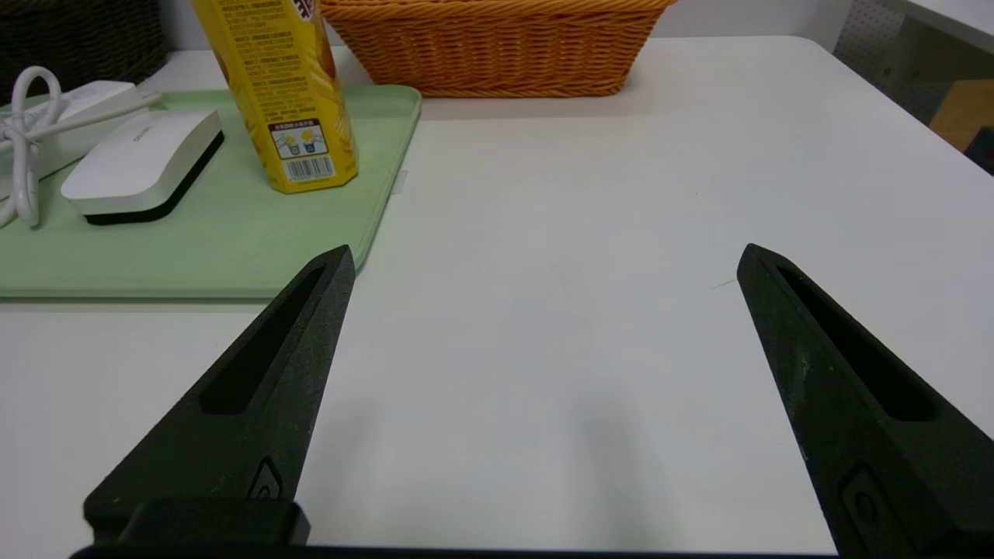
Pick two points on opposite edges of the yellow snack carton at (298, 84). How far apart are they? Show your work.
Real size ≈ 6.0 cm
Edges: (235, 101), (335, 75)
Size in the image = √((335 - 235)² + (101 - 75)²) = 103 px
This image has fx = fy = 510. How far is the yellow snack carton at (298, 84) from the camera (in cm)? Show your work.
Depth = focal length · real size / size in the image = 510 · 6.0 / 103 = 29.7 cm
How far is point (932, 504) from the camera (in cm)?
6.0
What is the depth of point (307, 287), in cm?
10.2
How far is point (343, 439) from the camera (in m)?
0.20
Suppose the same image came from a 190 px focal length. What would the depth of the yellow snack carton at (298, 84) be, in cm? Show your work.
Depth = focal length · real size / size in the image = 190 · 6.0 / 103 = 11.1 cm
